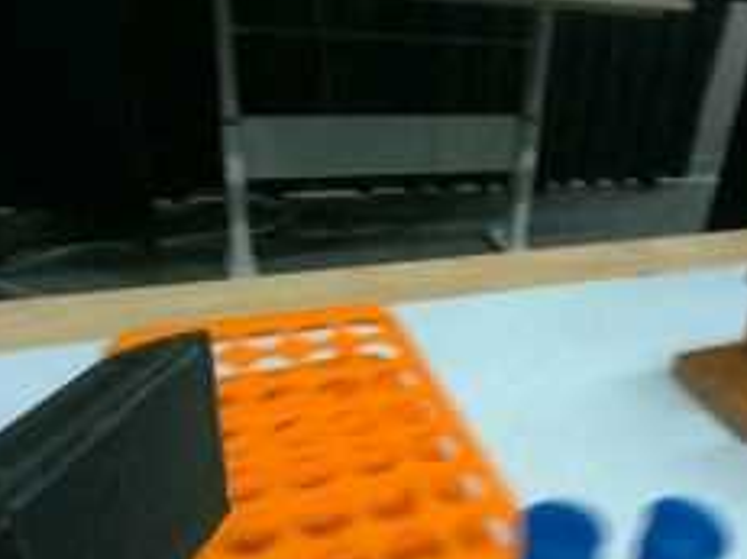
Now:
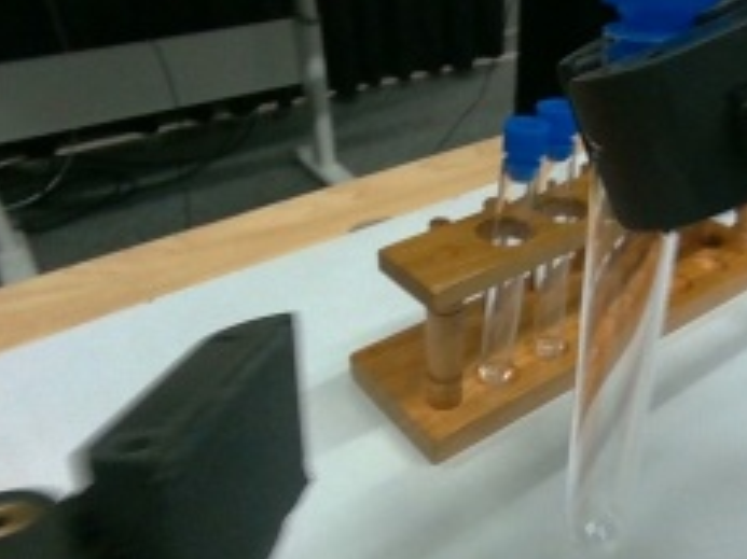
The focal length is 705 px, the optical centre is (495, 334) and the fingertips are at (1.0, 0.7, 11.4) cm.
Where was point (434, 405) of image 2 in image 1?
out of view
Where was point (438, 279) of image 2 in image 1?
out of view
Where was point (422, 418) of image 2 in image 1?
[743, 407]
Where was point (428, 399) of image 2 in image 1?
out of view
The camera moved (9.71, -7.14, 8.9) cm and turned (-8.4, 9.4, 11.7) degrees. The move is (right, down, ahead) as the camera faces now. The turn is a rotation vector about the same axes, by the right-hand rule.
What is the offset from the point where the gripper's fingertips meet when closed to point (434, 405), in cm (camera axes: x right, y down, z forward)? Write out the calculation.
Match in image 1: out of view, so can't triangulate
Estimated depth ≈ 28.9 cm
Right of the camera = (x − centre x) × depth / focal length = (434 − 495) × 28.9 / 705 = -2.5 cm
Down from the camera = (y − centre y) × depth / focal length = (405 − 334) × 28.9 / 705 = 2.9 cm
From the fingertips = (right, down, depth) − fingertips = (-2.5, 2.9, 28.9) − (1.0, 0.7, 11.4) = (-3.5, 2.2, 17.5) cm
Would closing now pinch that exact spot? no
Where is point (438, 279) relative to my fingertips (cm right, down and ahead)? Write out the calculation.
Match in image 1: out of view, so can't triangulate
Estimated depth ≈ 24.0 cm
Right of the camera = (x − centre x) × depth / focal length = (438 − 495) × 24.0 / 705 = -1.9 cm
Down from the camera = (y − centre y) × depth / focal length = (279 − 334) × 24.0 / 705 = -1.9 cm
From the fingertips = (right, down, depth) − fingertips = (-1.9, -1.9, 24.0) − (1.0, 0.7, 11.4) = (-2.9, -2.6, 12.6) cm
Would closing now pinch that exact spot? no
